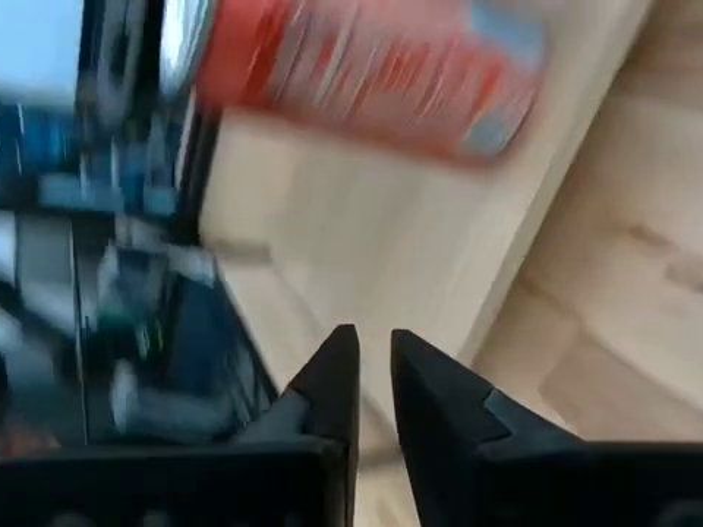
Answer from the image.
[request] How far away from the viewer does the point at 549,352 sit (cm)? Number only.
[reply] 21.9
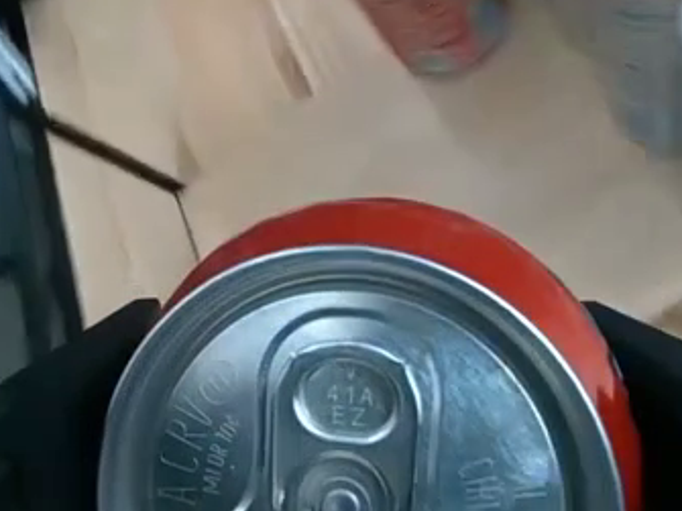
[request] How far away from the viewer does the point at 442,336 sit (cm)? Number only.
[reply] 7.7
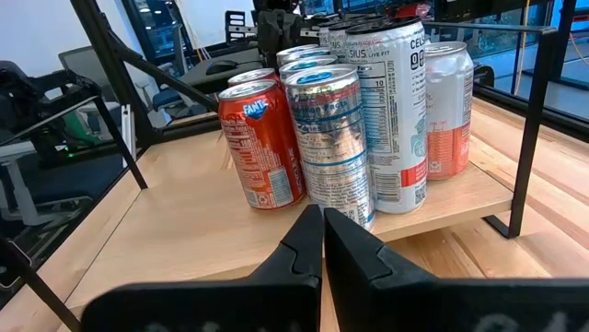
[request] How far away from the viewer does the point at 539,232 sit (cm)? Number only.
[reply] 27.4
